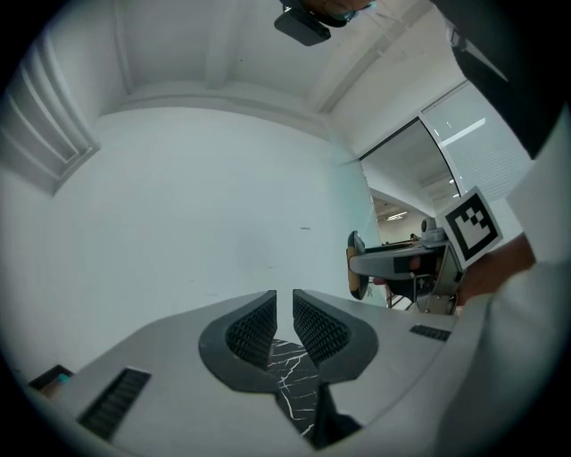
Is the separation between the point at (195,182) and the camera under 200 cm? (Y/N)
Y
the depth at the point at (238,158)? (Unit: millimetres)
The point at (238,158) sits about 901 mm away.
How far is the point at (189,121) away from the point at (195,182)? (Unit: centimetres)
Just about 59.4 cm.
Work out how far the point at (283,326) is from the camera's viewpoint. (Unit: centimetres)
That's 77.5 cm.
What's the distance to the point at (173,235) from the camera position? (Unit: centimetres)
Roughly 65.1 cm.
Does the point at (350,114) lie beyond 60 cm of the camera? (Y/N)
Y
